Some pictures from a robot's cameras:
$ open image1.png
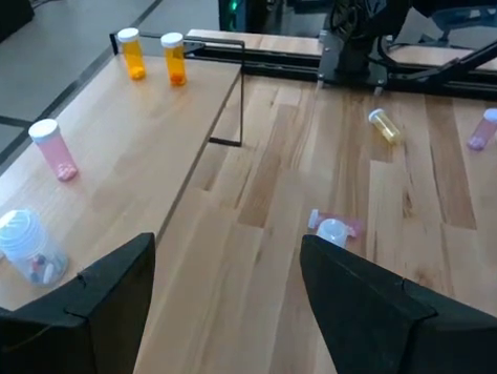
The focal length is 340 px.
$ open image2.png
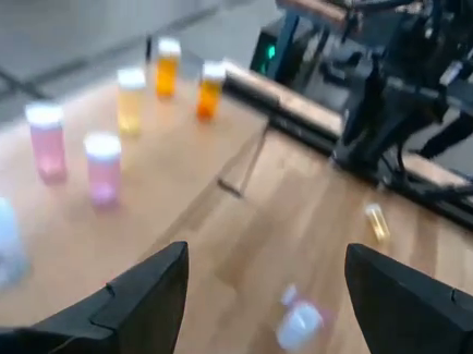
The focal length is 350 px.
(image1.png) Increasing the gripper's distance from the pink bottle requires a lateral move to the right.
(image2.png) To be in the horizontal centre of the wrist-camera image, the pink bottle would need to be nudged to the right.
